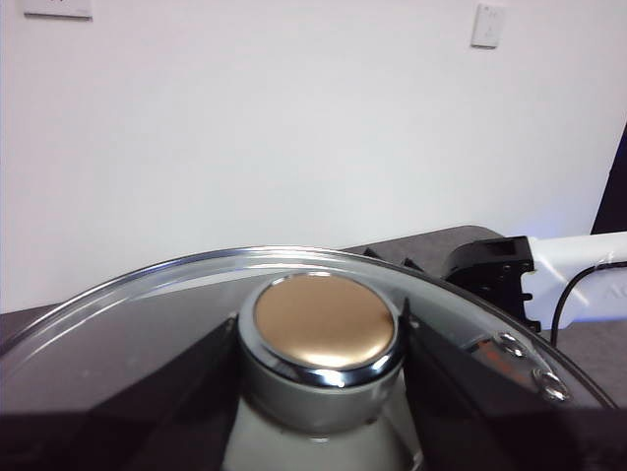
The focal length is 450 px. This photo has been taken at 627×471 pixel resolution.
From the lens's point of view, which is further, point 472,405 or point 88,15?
point 88,15

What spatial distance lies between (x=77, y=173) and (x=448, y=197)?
0.851m

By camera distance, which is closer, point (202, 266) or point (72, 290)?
point (202, 266)

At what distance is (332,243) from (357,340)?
0.932 m

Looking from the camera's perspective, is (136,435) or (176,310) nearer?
(136,435)

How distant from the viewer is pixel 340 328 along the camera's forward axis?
0.107 metres

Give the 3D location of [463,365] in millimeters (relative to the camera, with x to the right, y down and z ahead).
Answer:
(32, 27, 94)

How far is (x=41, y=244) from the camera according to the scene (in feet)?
2.413

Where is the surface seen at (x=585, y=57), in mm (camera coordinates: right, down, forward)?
(725, -475, 1184)

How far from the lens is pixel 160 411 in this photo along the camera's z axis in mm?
79

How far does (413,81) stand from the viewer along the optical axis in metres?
0.969

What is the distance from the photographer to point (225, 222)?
87.8 cm

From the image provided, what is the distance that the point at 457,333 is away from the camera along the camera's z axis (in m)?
0.172

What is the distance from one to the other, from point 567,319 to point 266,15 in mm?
670

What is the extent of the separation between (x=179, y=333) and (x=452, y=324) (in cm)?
10.7

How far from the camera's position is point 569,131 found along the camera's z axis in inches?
50.47

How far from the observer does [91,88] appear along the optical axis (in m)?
0.687

